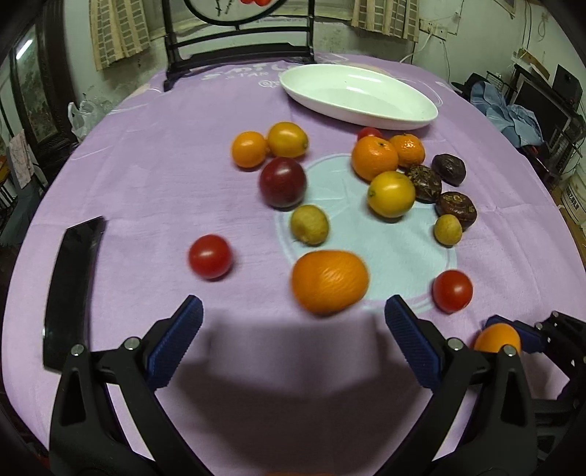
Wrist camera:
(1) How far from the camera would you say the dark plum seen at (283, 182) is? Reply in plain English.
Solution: The dark plum seen at (283, 182) is at a depth of 0.160 metres.
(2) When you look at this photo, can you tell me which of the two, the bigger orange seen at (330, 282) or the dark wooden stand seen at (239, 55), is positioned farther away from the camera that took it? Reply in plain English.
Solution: Looking at the bigger orange seen at (330, 282) and the dark wooden stand seen at (239, 55), the one further back is the dark wooden stand.
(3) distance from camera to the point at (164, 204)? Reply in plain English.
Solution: The camera is separated from the point at (164, 204) by 0.180 metres.
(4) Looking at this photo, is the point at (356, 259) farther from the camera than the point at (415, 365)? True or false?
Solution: true
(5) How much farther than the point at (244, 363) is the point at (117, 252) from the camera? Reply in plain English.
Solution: Along the viewing axis, the point at (117, 252) lies beyond the point at (244, 363) by 0.038 metres.
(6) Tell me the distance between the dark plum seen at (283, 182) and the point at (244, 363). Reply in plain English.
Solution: Measured in 3D, the distance from the dark plum seen at (283, 182) to the point at (244, 363) is 0.124 metres.
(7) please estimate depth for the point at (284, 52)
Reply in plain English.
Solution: The distance between the camera and the point at (284, 52) comes out to 0.408 metres.
